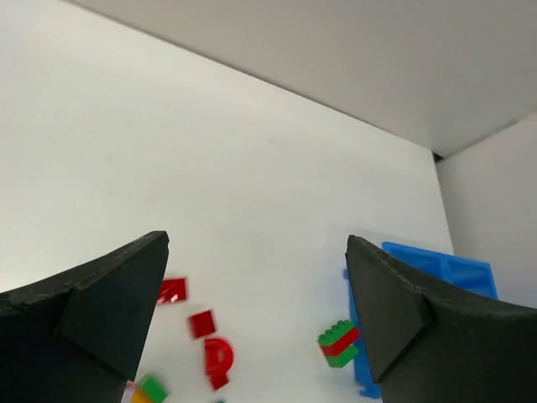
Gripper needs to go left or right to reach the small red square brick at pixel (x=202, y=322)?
left

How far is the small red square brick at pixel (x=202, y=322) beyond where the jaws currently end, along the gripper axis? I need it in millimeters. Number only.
78

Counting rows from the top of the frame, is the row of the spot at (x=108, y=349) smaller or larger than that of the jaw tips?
larger

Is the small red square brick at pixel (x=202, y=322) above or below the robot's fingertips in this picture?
below

